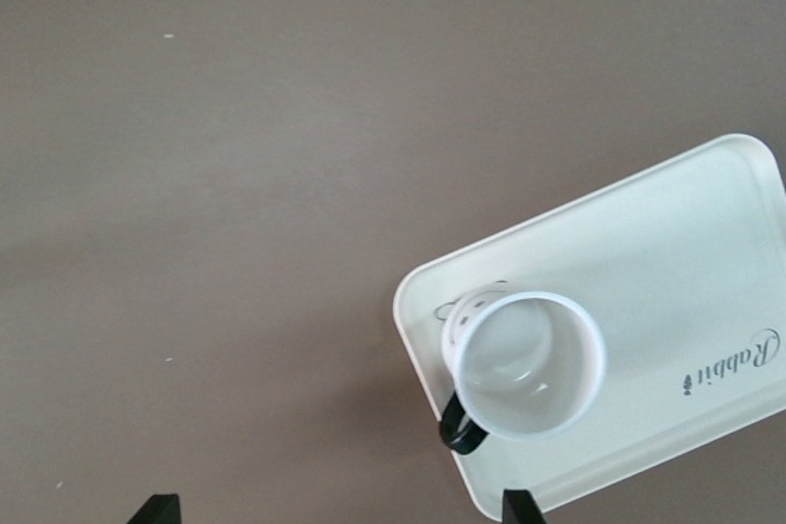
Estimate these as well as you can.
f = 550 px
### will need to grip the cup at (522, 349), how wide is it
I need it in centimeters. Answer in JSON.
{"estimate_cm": 9.7}

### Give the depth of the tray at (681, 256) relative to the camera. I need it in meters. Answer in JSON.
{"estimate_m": 0.416}

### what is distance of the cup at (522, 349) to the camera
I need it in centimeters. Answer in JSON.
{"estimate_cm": 41.6}

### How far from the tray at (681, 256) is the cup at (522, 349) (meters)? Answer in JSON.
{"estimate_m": 0.142}

